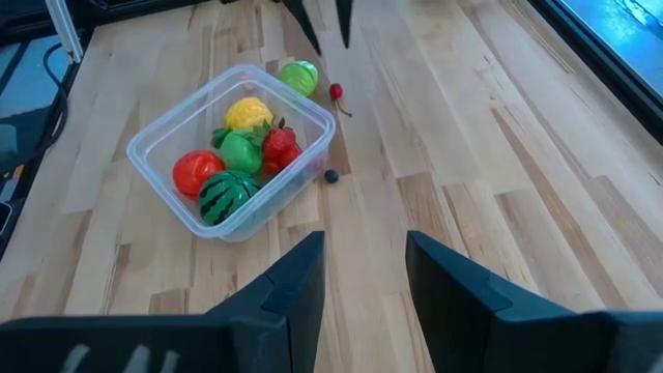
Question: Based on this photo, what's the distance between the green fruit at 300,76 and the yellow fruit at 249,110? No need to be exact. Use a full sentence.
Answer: The actual distance between the green fruit at 300,76 and the yellow fruit at 249,110 is close to 0.10 m.

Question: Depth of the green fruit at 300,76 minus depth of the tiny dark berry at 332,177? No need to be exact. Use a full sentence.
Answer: Depth-wise, the green fruit at 300,76 exceeds the tiny dark berry at 332,177 by 0.07 m.

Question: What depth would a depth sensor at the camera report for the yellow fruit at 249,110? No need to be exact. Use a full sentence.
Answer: In this image, the depth of the yellow fruit at 249,110 is roughly 0.39 m.

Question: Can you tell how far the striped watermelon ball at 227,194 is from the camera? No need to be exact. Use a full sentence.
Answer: The estimated depth of the striped watermelon ball at 227,194 from the camera is 0.32 m.

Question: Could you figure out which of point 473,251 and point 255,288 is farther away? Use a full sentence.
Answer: In this photo, of point 473,251 and point 255,288, the more distant one is point 473,251.

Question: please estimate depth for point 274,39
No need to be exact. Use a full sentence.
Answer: In this image, the depth of point 274,39 is roughly 0.55 m.

